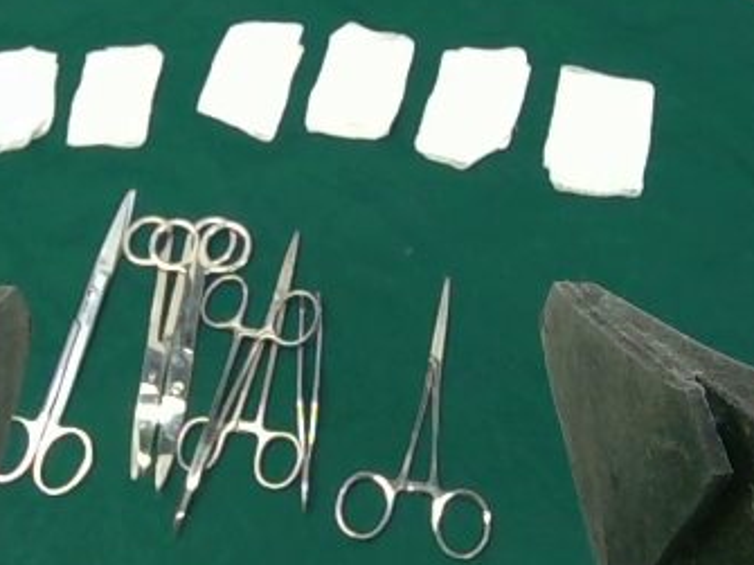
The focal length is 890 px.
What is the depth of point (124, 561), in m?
0.390
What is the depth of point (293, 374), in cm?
41.9
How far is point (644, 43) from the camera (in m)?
0.477
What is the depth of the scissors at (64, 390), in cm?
44.1
